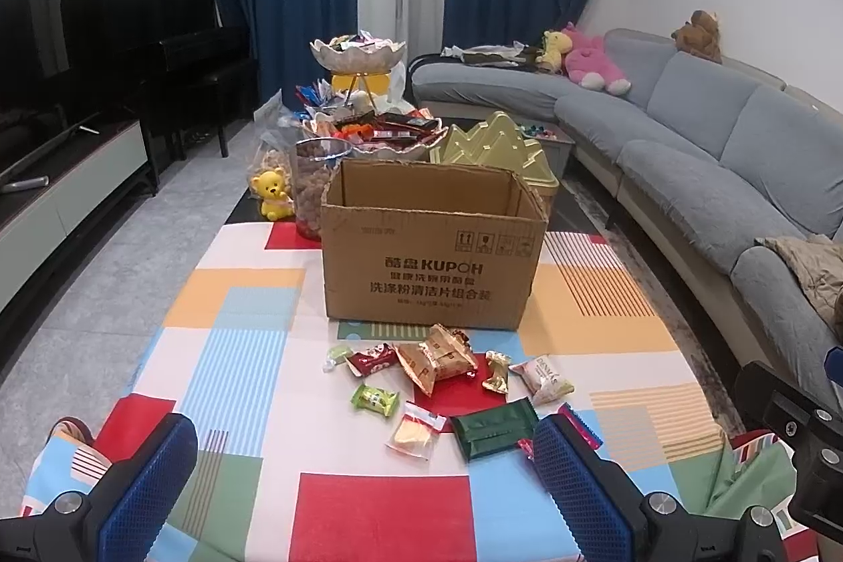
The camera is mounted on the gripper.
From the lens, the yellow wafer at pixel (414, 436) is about 36 cm away.
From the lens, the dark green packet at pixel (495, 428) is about 36 cm away.
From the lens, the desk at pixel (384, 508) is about 32 cm away.
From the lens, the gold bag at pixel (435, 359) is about 39 cm away.
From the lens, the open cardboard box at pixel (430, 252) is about 41 cm away.
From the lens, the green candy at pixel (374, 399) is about 39 cm away.
